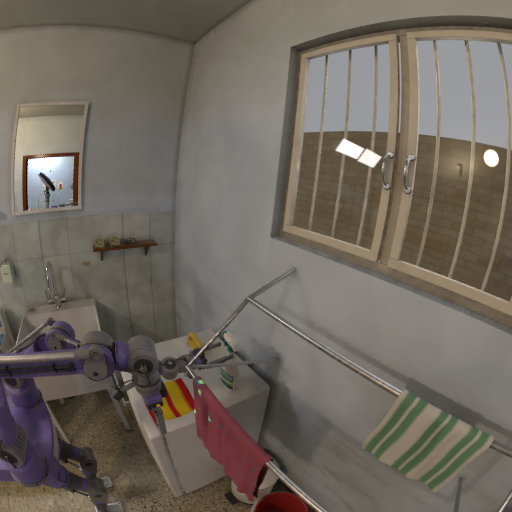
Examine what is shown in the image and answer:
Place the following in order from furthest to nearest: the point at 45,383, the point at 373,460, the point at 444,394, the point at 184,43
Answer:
the point at 184,43, the point at 45,383, the point at 373,460, the point at 444,394

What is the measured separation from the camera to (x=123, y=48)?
107.3 centimetres

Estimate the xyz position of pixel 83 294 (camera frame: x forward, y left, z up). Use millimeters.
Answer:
(1449, 1228, -274)

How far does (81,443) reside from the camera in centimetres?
107.8

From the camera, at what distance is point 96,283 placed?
4.915 feet

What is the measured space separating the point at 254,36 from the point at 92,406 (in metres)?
2.69

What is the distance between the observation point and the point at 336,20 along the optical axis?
1.810ft

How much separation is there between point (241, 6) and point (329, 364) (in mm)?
1843

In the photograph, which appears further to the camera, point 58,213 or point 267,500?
point 58,213

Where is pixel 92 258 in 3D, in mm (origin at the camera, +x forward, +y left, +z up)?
(1438, 1119, -17)

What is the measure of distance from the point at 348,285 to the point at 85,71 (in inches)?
74.24

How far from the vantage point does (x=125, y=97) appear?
123.8cm

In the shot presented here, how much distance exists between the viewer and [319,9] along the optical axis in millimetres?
583

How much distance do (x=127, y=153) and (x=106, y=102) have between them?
0.40 m

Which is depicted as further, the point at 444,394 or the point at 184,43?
the point at 184,43

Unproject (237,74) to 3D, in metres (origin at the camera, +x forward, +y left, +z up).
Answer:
(1.009, 0.093, 0.913)

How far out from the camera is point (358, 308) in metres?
0.69

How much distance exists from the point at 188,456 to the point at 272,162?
52.10 inches

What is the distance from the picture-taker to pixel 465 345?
17.00 inches

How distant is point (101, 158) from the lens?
1.29m

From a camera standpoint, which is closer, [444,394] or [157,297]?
[444,394]

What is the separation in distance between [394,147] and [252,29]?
3.215 feet

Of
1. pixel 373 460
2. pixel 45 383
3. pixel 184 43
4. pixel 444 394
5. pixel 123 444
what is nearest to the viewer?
pixel 444 394
